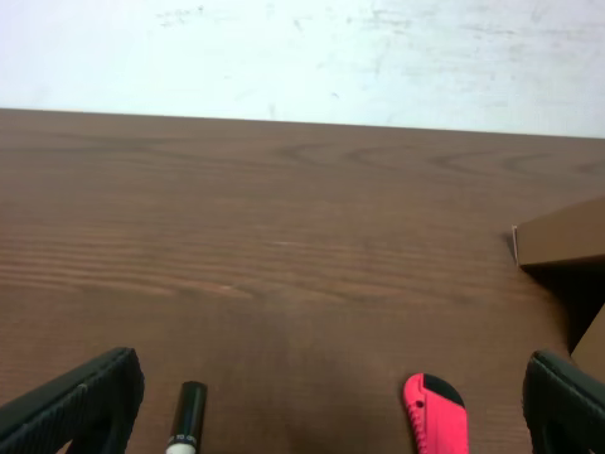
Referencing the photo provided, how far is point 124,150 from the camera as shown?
1.678 feet

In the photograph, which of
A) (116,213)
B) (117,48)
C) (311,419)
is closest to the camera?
(311,419)

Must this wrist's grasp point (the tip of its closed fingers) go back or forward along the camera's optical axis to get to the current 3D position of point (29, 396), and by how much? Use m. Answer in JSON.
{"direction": "back", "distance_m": 0.023}

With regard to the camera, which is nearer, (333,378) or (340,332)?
(333,378)

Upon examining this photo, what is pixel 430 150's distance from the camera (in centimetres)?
53.7

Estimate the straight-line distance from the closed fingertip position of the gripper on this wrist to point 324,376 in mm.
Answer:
186

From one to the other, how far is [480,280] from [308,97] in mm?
343

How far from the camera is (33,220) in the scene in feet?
1.31

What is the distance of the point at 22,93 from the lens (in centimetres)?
58.6

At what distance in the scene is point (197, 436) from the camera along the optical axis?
229mm

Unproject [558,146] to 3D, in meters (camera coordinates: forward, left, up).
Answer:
(0.559, -0.367, 0.115)

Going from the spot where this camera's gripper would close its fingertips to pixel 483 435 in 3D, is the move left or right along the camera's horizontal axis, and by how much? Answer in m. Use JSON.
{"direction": "right", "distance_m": 0.104}

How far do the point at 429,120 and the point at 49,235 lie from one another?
474 mm

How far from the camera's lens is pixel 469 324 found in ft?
1.00

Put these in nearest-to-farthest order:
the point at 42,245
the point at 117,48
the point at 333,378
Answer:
the point at 333,378
the point at 42,245
the point at 117,48

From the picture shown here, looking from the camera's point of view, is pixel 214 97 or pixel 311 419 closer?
pixel 311 419

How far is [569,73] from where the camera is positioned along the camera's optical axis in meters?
0.52

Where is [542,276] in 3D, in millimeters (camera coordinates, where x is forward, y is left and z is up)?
(348, -213, -44)

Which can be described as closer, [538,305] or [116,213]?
[538,305]

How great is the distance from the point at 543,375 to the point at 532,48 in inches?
21.59

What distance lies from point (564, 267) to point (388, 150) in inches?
10.62

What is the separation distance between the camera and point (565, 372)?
0.08 meters

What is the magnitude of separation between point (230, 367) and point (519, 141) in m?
0.51

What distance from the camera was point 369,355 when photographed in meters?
0.28

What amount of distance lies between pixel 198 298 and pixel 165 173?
0.20 meters

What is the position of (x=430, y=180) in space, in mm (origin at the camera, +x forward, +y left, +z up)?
(473, -151, 54)

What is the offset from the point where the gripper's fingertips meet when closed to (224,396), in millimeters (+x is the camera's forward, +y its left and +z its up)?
(163, 53, -72)
